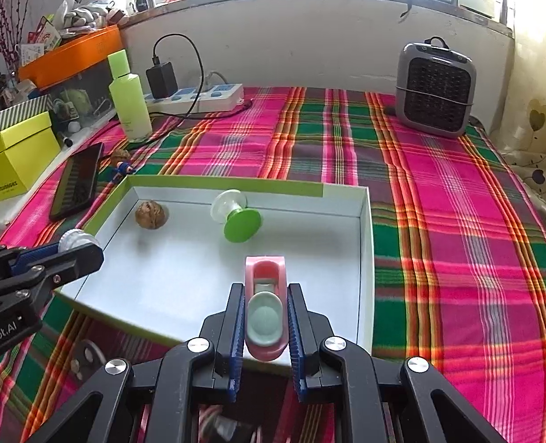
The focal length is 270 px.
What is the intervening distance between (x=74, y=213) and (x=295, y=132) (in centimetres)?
31.6

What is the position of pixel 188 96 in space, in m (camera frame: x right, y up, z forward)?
(-0.153, 0.229, 0.442)

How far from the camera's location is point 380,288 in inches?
7.49

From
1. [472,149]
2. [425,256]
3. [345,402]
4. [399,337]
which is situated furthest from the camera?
[472,149]

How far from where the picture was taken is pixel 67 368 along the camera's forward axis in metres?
0.15

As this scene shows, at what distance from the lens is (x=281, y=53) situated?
0.51m

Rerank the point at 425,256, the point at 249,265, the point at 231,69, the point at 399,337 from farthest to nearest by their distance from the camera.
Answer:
1. the point at 231,69
2. the point at 425,256
3. the point at 399,337
4. the point at 249,265

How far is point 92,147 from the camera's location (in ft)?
1.22

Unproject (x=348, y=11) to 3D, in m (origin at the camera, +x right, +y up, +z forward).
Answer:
(0.159, 0.429, 0.416)

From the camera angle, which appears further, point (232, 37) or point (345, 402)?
point (232, 37)

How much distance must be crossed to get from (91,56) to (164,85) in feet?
0.70

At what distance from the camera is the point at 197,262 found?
0.22 m

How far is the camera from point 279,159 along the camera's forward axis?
1.027ft

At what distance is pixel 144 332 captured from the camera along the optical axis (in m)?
0.15

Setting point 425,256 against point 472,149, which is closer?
point 425,256

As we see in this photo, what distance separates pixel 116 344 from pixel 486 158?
19.45 inches

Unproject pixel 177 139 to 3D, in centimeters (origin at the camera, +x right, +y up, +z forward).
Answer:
(-14.0, 12.2, 37.1)

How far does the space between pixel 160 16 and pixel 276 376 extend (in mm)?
726

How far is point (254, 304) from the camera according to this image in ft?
0.35

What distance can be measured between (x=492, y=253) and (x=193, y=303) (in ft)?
0.90

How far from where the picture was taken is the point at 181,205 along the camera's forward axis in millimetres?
266

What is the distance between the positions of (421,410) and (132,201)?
30.2 cm

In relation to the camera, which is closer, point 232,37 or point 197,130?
point 197,130
